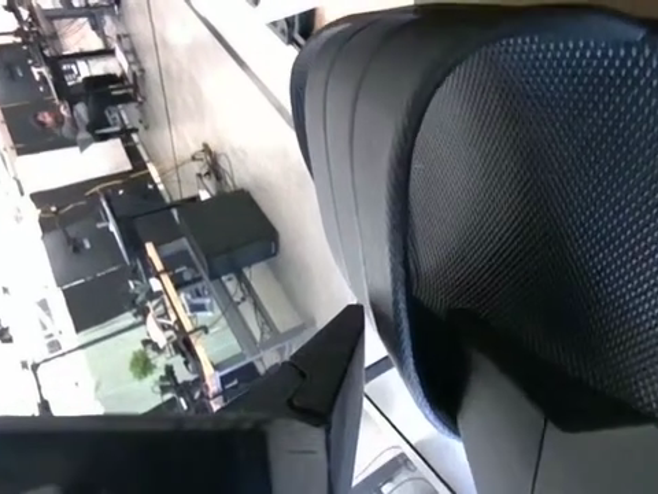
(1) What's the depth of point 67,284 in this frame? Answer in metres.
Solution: 3.71
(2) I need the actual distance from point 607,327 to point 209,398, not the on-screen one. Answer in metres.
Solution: 3.57
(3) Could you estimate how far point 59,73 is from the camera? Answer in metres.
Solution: 4.56
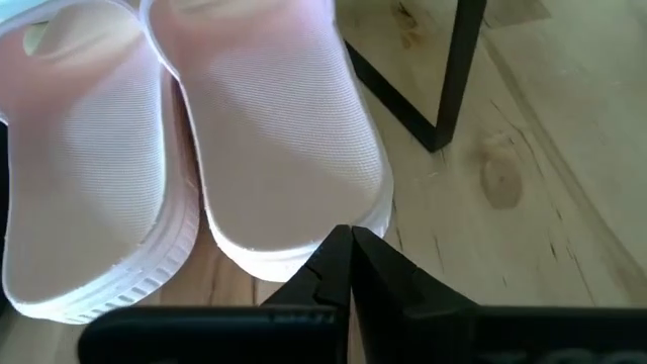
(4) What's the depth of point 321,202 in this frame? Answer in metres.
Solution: 0.12
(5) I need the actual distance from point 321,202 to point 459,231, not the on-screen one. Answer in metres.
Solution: 0.06
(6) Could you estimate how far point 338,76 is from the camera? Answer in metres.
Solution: 0.15
